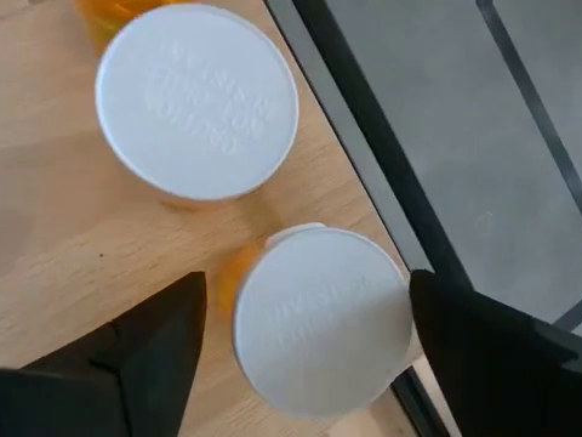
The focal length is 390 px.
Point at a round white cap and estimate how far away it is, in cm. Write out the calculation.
Location: (198, 98)
Opposite edges: (123, 28), (270, 175)
Apparent size = √((270 − 123)² + (175 − 28)²) = 208 px
Real size ≈ 4.5 cm
Distance = focal length × real size ÷ apparent size = 390 × 4.5 ÷ 208 = 8.4 cm
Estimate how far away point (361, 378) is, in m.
0.095
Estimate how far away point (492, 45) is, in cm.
146.1
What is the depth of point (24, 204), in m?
0.135
